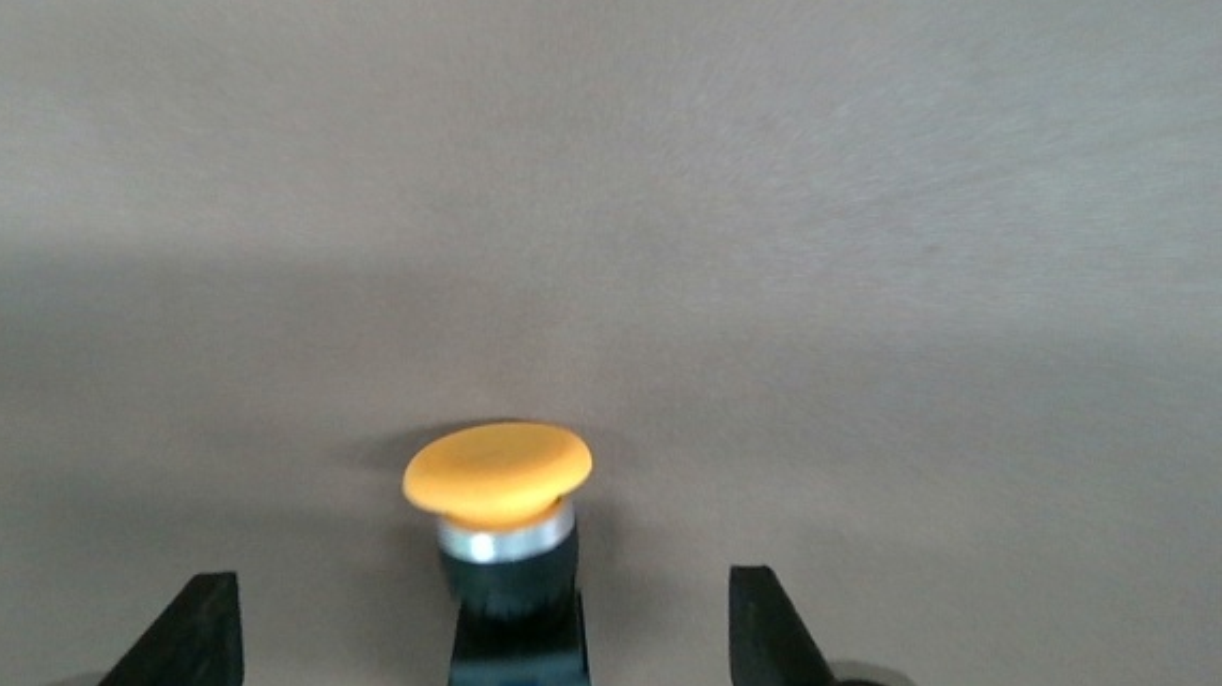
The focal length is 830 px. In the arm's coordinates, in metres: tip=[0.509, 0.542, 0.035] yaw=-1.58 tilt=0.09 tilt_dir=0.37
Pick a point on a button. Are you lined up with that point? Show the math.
Button: pixel (502, 569)
Spot straight below the gripper: (486, 581)
Error right in the picture ≈ 0.004 m
Error up in the picture ≈ 0.003 m
Picture right, in the arm's axes = (cos(yaw), sin(yaw)) = (cos(-1.58), sin(-1.58)) = (-0.009, -1.000)
Picture up, in the arm's axes = (-sin(yaw), cos(yaw)) = (1.000, -0.009)
Move = error right × picture right + error up × picture up = 0.004 × (-0.009, -1.000) + 0.003 × (1.000, -0.009) = (0.003, -0.004) m
Goal = tip + move = (0.509, 0.542) + (0.003, -0.004) = (0.512, 0.538) m
Distance to move = √(0.003² + (-0.004)²) = 0.005 m
Lined up (within 0.02 m)? 0.005 < 0.02, so yes
